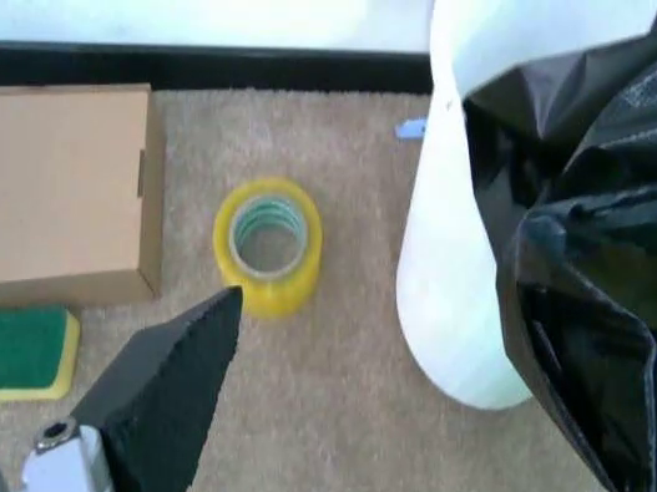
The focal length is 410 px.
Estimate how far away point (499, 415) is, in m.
0.422
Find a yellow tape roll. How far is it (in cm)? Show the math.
Pixel: (276, 293)
Edge pixels: (213, 247), (321, 247)
Apparent span = 321 - 213 = 108 px
Physical span: about 10.5 cm
Distance = focal length * physical span / apparent span = 410 * 10.5 / 108 = 39.9 cm
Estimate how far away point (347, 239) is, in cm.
45.9
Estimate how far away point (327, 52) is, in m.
0.478
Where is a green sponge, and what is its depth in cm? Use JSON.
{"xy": [24, 349], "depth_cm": 36.1}
